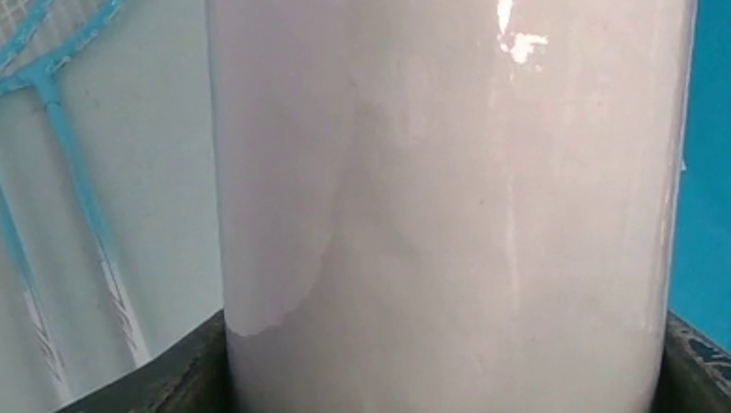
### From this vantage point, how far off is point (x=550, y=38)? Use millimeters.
82 mm, roughly.

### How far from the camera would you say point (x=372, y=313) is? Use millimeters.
Looks like 91 mm.

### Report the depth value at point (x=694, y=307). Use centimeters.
Its depth is about 31.6 cm.

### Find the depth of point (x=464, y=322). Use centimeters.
It's 8.8 cm away.

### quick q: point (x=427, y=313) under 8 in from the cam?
yes

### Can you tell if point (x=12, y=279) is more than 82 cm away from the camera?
no

